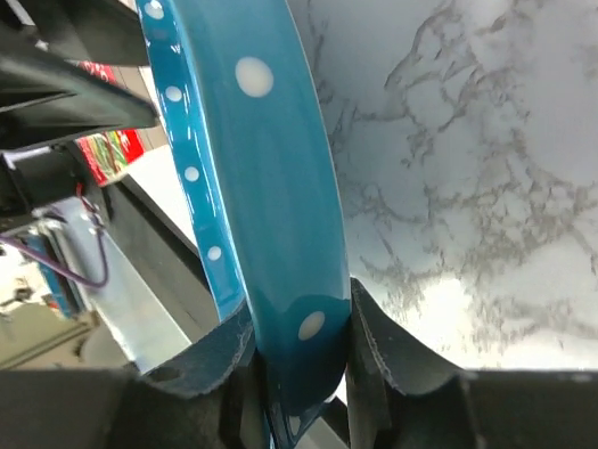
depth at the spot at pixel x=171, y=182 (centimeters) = 34.0
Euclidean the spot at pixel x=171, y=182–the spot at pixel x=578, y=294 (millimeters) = 284
